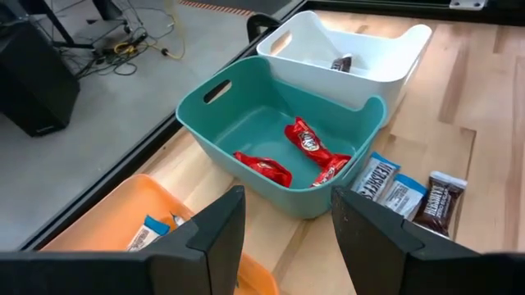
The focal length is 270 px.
Q1. Does the robot need to move its hand up or down, as its camera sees things, to point at the orange basket at column 102, row 232? Tell me briefly.
A1. Down, in the camera frame.

Q2. What distance is the white basket at column 385, row 57 from the camera at? Round it. Answer in a sentence.
A2. The white basket at column 385, row 57 sits about 38cm away.

Q3. The white basket at column 385, row 57: lateral and vertical shift needed to align the TCP? Round it. Answer in a sentence.
A3. Correction is 16cm right and 5cm up.

Q4. From fingertips to the teal basket at column 235, row 123, what's the distance? Round it. Tell me briefly.
A4. My estimate: 28cm.

Q5. do i go right to grab the orange basket at column 102, row 232? (yes/no)
A5. No.

Q6. Along the approach direction, how far must the gripper still advance to reach the orange basket at column 102, row 232? Round it. Answer in a sentence.
A6. The orange basket at column 102, row 232 is 12cm ahead.

